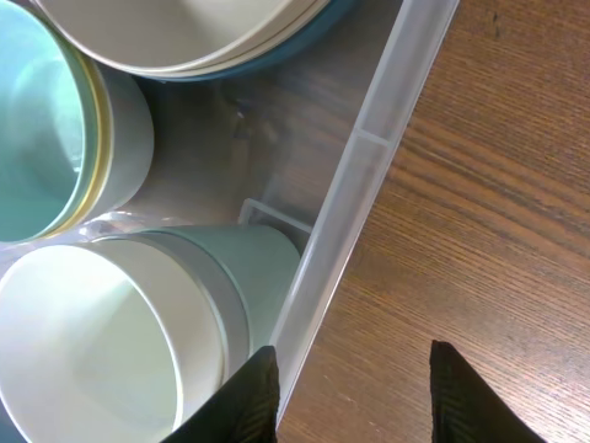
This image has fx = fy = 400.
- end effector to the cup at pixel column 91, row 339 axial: 1.6 inches
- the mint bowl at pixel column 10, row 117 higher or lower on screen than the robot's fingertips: higher
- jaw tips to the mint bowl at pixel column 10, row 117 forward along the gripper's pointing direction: 6.8 inches
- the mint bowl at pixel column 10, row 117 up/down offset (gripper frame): up 1.1 inches
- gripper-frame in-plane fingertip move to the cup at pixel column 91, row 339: left 3.6 inches, then down 1.1 inches
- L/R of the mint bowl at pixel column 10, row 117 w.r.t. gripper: left
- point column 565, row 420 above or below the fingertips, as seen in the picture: below
